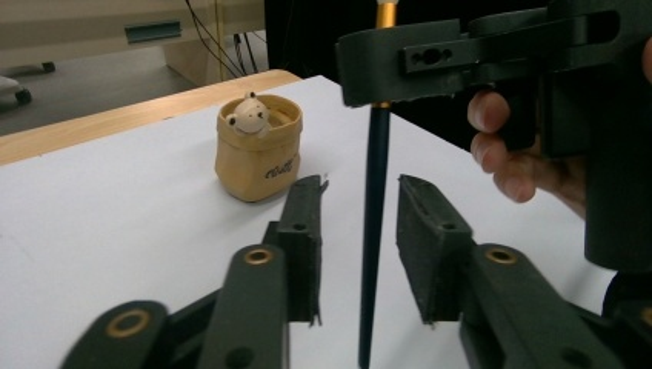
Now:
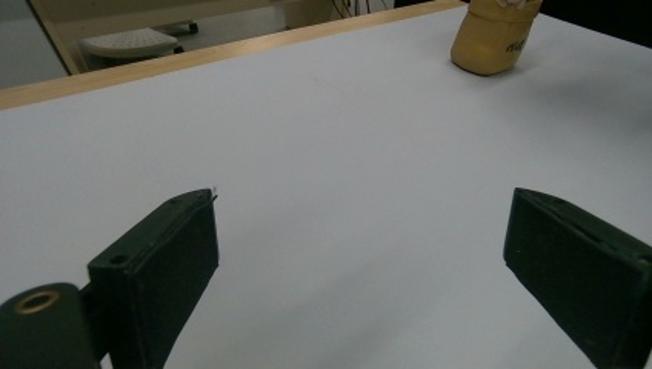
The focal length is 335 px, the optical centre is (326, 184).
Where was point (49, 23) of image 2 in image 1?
out of view
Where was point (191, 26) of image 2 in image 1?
[45, 65]
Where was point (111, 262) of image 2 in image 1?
on the gripper
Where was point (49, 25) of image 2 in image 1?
out of view
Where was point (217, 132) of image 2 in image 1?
out of view
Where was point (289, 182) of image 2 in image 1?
out of view
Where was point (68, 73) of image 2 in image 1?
out of view
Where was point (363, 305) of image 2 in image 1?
out of view
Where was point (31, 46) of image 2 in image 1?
out of view
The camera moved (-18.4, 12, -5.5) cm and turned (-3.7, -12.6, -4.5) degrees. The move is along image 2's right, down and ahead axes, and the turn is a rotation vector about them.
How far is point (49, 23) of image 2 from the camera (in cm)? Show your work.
In image 1: out of view, so can't triangulate
Estimated depth ≈ 109.1 cm
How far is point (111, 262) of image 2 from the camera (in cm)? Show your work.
In image 1: it moves with the camera, so can't triangulate
Estimated depth ≈ 6.1 cm
